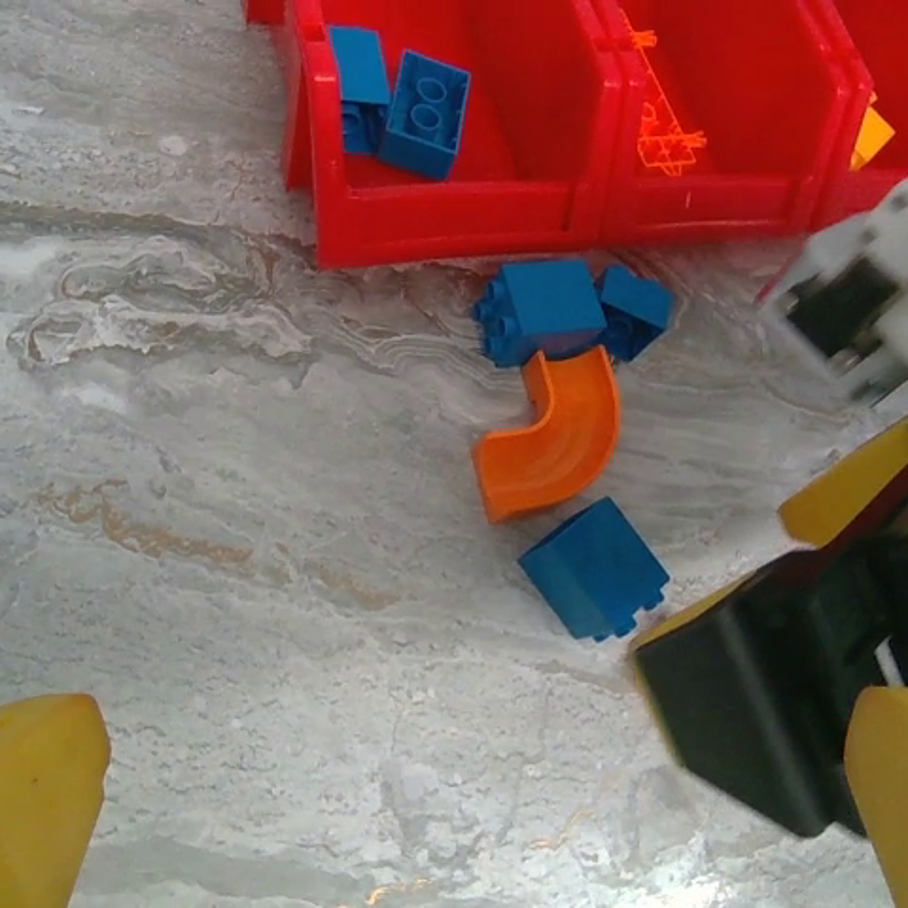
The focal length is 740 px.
Along the gripper's pointing direction, how far is the fingertip plane from the orange curve at (532, 468) in millimeters? Tell me briefly. The orange curve at (532, 468): 191 mm.
does the tool need to go right to center on the orange curve at (532, 468) yep
Starting from the current fingertip position, how should the arm move in the gripper frame to reach the blue cube at (422, 137) in millimeters? Tell me briefly. Should be 22 mm left, 58 mm up and 274 mm forward.
